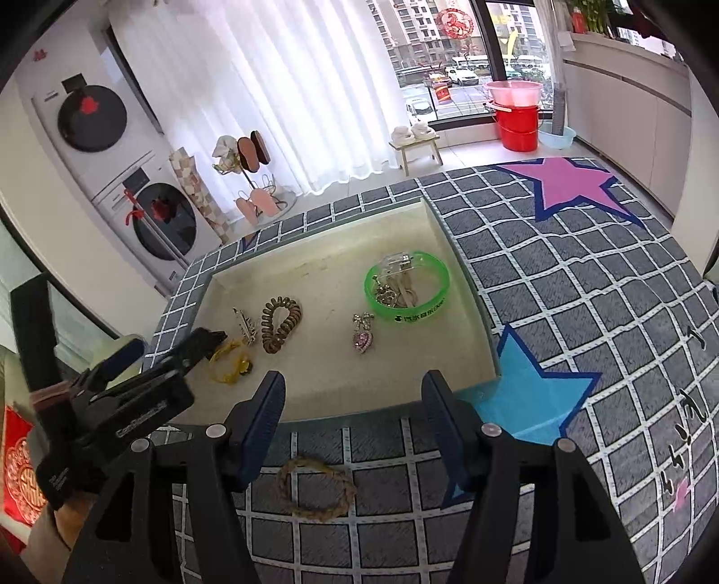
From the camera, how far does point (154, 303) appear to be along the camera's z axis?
36.42 inches

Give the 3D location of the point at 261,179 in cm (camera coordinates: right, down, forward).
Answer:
(-63.5, -89.3, 171.5)

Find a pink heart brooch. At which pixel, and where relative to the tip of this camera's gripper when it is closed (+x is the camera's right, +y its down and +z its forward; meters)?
(362,337), offset (0.007, -0.012, 0.093)

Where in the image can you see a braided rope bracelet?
(315,490)

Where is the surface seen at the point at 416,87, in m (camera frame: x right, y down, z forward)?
(0.419, -1.424, 1.340)

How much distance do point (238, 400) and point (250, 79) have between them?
1.814 m

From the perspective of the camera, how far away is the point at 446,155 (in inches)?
60.65

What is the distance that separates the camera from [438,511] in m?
0.129

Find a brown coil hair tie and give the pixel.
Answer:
[279, 326]

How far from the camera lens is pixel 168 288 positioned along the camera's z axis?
1294 millimetres

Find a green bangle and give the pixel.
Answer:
(407, 285)

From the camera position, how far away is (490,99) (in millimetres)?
1236

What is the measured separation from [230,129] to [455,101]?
5.035ft

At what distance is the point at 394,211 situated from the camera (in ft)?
0.933

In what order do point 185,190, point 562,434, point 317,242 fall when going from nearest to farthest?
point 562,434, point 317,242, point 185,190

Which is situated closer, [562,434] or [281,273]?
[562,434]

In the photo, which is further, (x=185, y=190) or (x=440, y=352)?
(x=185, y=190)

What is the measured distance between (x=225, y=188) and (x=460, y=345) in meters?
2.060

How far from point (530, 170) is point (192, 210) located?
71.84 inches

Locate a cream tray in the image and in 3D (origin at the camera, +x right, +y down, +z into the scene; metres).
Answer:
[315, 395], at (-0.029, 0.070, 0.209)

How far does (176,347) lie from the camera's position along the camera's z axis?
5.95 inches

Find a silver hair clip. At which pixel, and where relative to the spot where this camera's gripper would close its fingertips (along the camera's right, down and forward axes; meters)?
[245, 328], offset (-0.114, -0.013, 0.148)

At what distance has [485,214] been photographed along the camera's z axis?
271 mm
